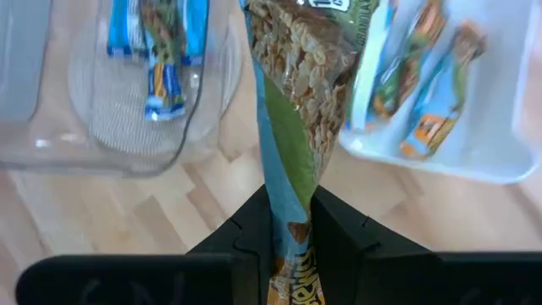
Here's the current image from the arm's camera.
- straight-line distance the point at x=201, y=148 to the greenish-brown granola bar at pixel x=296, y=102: 23.3 centimeters
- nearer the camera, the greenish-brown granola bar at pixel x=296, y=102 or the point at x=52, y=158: the greenish-brown granola bar at pixel x=296, y=102
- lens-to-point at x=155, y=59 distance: 26.5 centimeters
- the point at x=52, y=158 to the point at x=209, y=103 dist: 19.4 centimeters
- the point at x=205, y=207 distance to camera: 28.8 centimeters
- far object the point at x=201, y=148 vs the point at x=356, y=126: the point at x=201, y=148
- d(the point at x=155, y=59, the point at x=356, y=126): 20.2 centimeters
